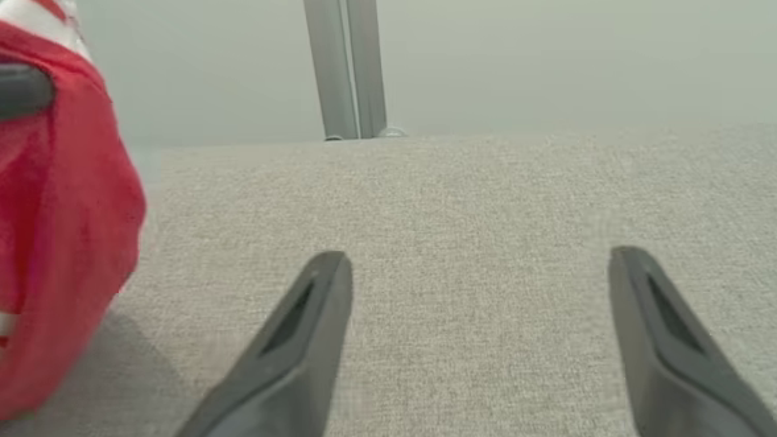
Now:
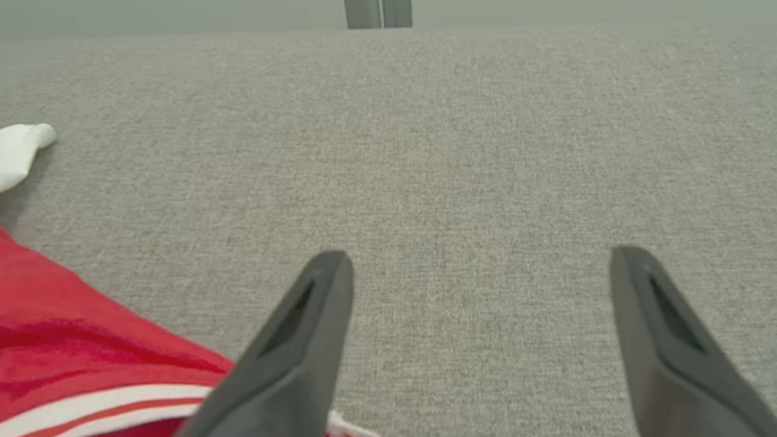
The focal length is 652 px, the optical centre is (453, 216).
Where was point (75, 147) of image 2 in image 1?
hidden
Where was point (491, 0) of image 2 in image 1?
[462, 103]
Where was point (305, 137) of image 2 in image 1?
[279, 273]
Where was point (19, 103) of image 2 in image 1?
out of view
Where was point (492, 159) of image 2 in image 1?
[460, 290]
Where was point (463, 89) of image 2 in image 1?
[432, 214]
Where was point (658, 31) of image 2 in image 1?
[618, 144]
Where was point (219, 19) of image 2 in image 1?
[199, 127]
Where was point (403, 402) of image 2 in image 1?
out of view
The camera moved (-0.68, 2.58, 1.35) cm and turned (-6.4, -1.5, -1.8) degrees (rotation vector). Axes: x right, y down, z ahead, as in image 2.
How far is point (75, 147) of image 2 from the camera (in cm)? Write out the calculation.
Match in image 1: hidden, so can't triangulate
Estimated depth ~ 29.8 cm
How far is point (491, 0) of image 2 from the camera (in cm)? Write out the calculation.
Match in image 1: (462, 103)
Lens distortion: small
With the camera's turn undone = (462, 103) rotated by (6.4, 1.5, 1.8) degrees = (484, 27)
Parallax in y = 27 - 0 = 27 px
Pixels from centre = 27 - 216 = -189 px
Depth = (focal length * move down - pixels from centre * move ahead) / parallax = (652 * 2.58 - (-189) * 1.35) / 27 = (1682.16 - (-255.15)) / 27 = 1937.31 / 27 = 71.8 cm
